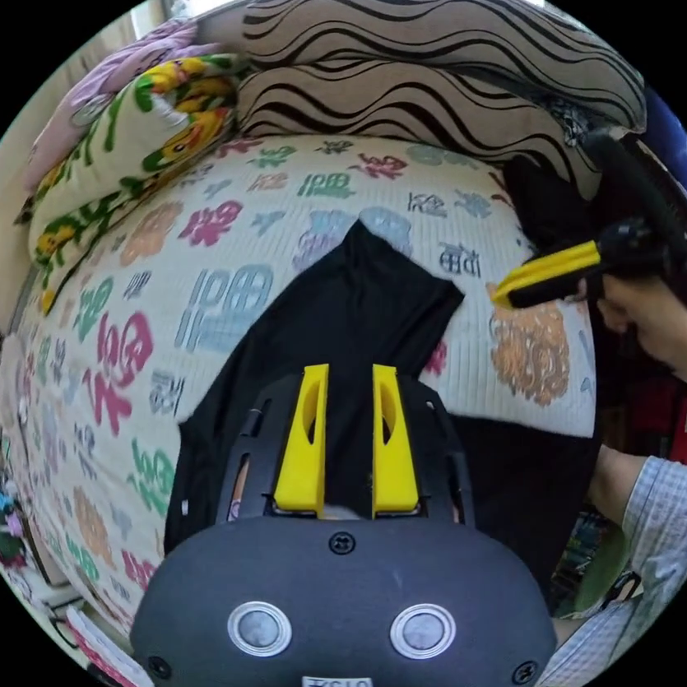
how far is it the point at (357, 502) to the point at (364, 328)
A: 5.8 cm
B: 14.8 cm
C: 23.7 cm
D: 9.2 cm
C
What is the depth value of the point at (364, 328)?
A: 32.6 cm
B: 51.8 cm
A
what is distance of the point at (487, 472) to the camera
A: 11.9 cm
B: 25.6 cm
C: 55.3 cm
B
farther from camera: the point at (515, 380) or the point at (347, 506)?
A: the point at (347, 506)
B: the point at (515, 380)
B
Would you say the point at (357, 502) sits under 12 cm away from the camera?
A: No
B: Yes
A
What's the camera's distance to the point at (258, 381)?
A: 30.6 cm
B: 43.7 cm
A
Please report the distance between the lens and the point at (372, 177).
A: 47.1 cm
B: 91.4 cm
A
